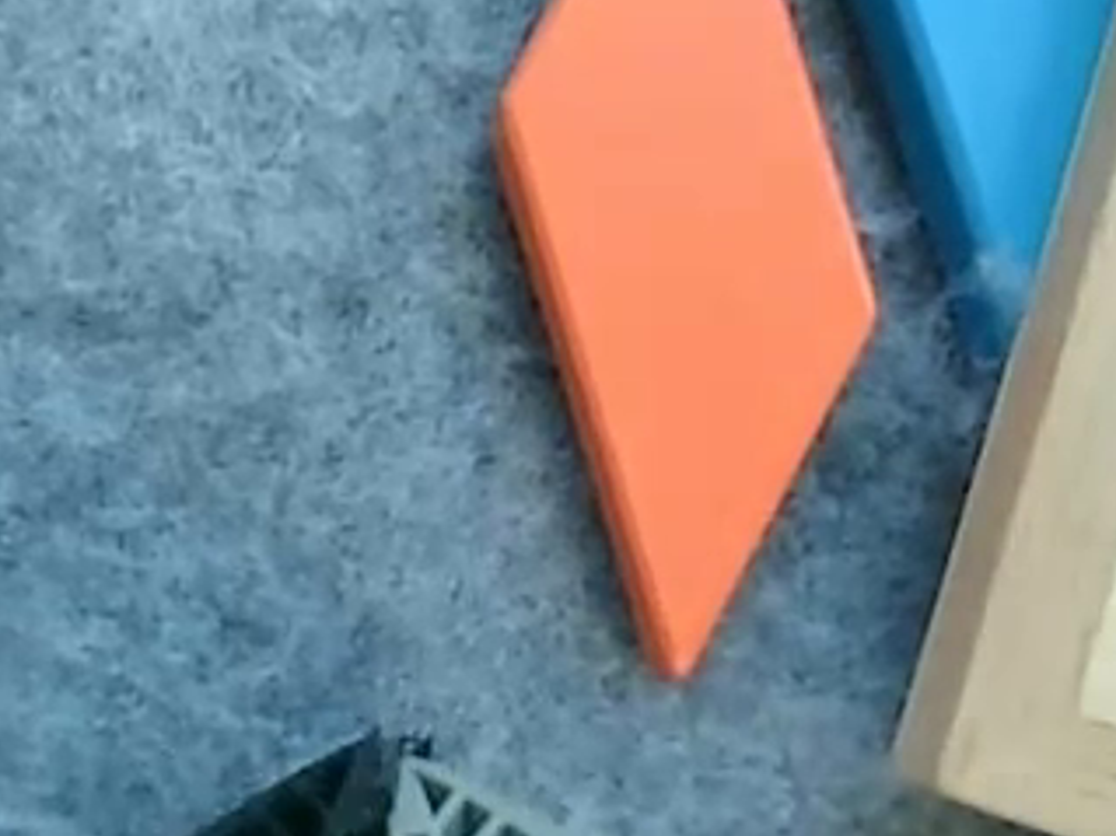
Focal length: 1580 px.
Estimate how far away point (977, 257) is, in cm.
13.1
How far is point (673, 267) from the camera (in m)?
0.13
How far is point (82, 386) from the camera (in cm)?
12.9
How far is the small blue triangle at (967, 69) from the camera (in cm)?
13.1
